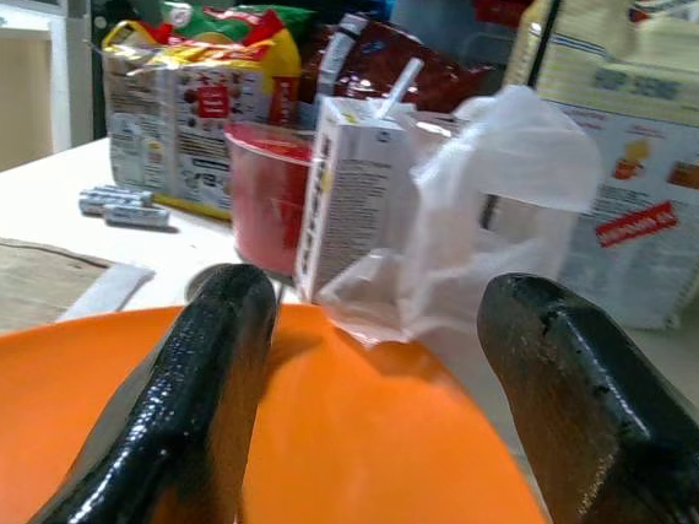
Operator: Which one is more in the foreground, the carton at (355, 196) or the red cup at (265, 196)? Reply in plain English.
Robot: Between the carton at (355, 196) and the red cup at (265, 196), the lens is nearest to the carton.
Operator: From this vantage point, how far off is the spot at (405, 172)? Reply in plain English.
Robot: The distance between the lens and the spot at (405, 172) is 238 millimetres.
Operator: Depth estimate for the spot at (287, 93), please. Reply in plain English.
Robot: The distance between the lens and the spot at (287, 93) is 390 millimetres.
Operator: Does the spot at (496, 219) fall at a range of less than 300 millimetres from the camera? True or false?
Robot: true
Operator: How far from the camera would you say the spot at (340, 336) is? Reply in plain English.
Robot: The spot at (340, 336) sits 248 millimetres from the camera.
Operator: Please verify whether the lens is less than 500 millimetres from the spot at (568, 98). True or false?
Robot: true
